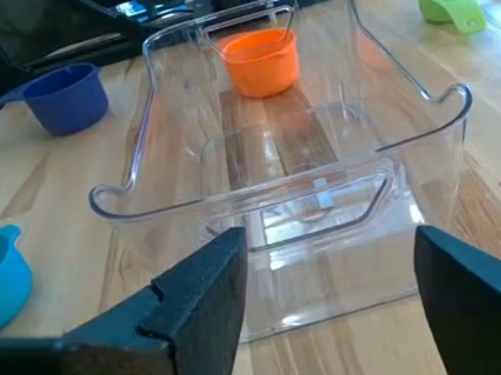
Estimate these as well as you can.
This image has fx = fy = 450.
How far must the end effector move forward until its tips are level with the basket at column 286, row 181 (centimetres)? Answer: 7.6 cm in the pointing direction.
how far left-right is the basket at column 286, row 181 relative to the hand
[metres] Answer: For the basket at column 286, row 181: 0.014 m to the left.
